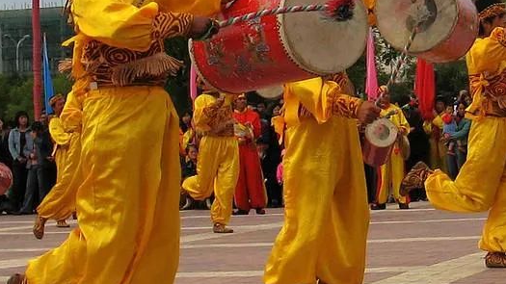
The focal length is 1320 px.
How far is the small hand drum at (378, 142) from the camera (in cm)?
1039.8
